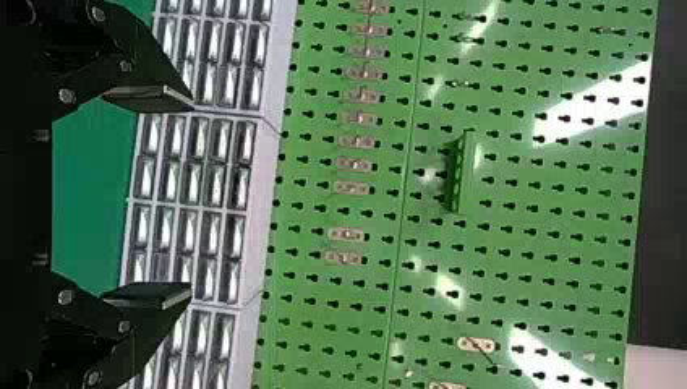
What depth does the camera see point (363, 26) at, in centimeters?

76.6 cm

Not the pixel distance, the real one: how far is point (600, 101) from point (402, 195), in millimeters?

471 mm

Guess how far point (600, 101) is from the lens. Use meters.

0.744 m

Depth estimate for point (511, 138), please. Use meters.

0.748 m

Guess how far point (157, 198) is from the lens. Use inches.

23.8 in

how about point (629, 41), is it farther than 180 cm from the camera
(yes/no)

no

